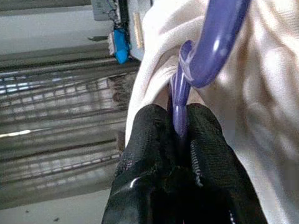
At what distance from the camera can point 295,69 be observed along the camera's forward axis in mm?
97

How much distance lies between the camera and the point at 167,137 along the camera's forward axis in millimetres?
70

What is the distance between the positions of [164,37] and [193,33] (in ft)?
0.042

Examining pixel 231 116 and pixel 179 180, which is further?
pixel 231 116

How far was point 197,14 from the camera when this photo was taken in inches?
4.68

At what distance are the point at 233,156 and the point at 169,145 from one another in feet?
0.059

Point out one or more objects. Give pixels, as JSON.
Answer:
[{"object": "purple hanger", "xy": [224, 13]}]

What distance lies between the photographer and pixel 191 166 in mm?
69

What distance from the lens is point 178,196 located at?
0.204ft

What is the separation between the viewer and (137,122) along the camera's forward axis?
7.8cm

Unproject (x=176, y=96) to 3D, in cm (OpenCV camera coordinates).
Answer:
(0.8, -0.5, 7.8)

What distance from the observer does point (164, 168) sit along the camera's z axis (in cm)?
6.2

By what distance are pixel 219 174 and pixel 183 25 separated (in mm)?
74

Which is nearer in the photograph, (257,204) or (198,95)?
(257,204)

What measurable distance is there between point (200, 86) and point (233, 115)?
59mm

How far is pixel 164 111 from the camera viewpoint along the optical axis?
0.082 m

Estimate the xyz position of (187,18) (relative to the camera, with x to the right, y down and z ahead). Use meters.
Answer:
(0.018, -0.046, 0.121)
